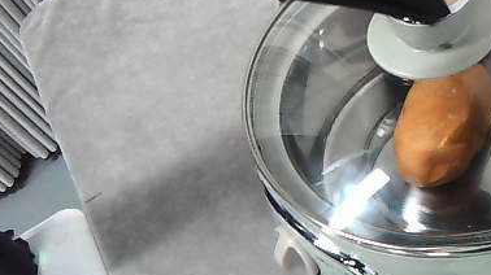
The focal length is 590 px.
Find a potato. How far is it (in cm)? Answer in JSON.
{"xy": [446, 119], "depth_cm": 35.8}
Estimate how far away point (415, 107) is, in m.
0.37
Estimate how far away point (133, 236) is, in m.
0.51
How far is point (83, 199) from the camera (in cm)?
54.7
